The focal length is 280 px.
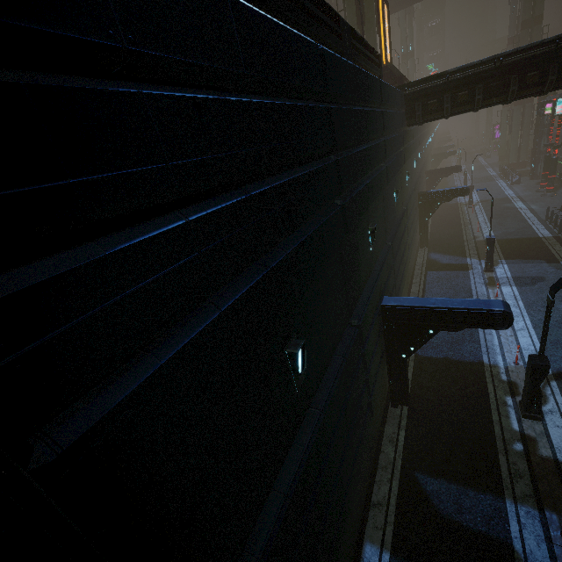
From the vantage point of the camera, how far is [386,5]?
20.0 meters

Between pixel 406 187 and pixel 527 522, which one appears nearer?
pixel 527 522

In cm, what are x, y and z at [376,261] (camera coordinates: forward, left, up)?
(1015, -344, 71)

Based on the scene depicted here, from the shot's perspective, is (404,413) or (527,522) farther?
(404,413)

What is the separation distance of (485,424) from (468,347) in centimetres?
434

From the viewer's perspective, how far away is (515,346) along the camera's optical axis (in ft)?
42.6

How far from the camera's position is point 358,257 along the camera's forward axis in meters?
8.05

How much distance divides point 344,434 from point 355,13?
100.0 feet

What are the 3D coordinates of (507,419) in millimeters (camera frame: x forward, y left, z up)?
(10133, -8154, -4987)

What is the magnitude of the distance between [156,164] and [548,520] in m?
12.1

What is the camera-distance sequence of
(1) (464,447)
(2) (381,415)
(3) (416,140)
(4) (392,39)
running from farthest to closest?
(4) (392,39), (3) (416,140), (2) (381,415), (1) (464,447)

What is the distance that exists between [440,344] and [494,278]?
26.2ft

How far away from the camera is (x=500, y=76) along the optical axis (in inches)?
523

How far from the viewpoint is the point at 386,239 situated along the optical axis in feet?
39.4

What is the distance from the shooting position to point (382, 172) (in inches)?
393

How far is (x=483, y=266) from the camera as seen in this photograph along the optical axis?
20094 mm

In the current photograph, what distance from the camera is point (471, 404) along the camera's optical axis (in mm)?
10953

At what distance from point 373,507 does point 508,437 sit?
17.2ft

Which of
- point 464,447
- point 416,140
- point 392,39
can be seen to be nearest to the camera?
point 464,447

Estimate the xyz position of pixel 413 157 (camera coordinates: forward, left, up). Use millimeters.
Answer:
(22141, -10413, 9721)

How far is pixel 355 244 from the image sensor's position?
25.3 feet

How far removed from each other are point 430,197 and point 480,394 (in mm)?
17183

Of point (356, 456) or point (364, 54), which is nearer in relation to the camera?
point (356, 456)
